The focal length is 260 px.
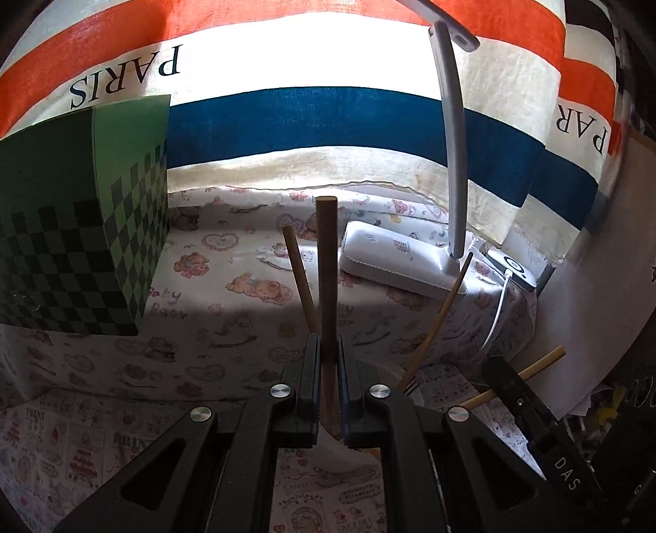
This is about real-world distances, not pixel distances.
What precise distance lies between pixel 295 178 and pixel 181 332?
0.572ft

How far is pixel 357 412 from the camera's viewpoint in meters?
0.066

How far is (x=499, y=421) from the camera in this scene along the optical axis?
26.2 cm

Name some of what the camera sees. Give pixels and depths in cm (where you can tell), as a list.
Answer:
- white desk lamp (404, 262): 23.0 cm
- white holder (404, 377): 19.9 cm
- thick brown wooden handle (327, 262)
- thinner wooden stick (299, 275): 18.0 cm
- green checkered box (79, 246)
- striped curtain (284, 124): 21.0 cm

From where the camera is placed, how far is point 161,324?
6.00 inches

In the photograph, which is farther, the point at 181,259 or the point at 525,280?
the point at 525,280

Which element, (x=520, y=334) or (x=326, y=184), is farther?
(x=520, y=334)

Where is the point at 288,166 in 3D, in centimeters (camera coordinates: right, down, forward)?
(-3.8, -9.7, 23.6)

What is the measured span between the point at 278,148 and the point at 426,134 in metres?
0.146

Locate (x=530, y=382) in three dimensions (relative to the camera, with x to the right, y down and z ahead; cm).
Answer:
(36.9, 20.6, 32.4)

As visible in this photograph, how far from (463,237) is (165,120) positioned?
0.927 feet

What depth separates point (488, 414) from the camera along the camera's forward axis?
27.2 cm

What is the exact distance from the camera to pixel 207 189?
0.726 ft

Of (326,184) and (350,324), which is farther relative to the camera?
(326,184)

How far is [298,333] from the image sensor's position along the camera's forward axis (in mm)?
200

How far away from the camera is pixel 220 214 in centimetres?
23.5

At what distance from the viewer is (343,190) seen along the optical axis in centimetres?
27.1

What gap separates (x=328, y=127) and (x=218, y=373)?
0.828 ft
